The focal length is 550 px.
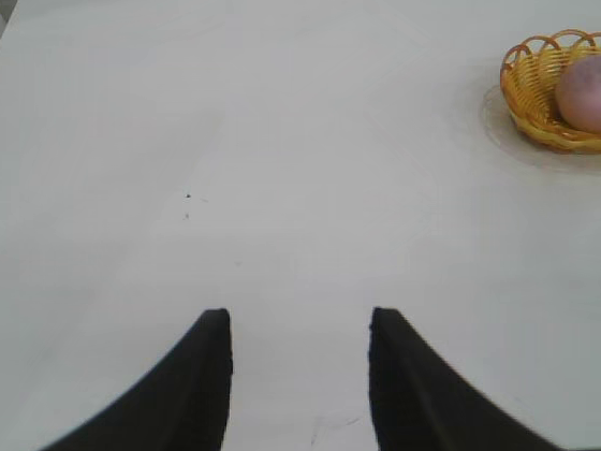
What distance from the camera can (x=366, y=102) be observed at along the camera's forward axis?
0.48m

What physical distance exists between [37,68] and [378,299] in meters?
0.37

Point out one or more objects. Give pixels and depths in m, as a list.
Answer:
- peach [597, 90]: 0.412 m
- basket [529, 107]: 0.445 m

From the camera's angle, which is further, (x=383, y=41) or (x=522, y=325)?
(x=383, y=41)

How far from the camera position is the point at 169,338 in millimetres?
351

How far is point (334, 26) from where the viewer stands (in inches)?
21.19

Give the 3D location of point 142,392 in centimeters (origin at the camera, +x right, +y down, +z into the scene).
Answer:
(-2.4, 2.6, 8.5)

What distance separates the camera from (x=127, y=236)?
395mm

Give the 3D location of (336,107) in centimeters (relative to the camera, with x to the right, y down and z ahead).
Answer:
(3.1, -10.0, 47.3)

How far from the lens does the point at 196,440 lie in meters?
0.09

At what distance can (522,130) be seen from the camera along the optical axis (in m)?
0.44

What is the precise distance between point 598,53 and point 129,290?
41.7 cm

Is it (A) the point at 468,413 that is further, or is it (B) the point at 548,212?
(B) the point at 548,212

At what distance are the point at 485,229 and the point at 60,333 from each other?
29.7 centimetres

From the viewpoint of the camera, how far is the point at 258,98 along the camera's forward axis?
47.9cm

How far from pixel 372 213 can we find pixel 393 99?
0.12m

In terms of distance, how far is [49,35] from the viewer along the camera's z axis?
525mm

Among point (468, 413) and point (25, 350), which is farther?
point (25, 350)
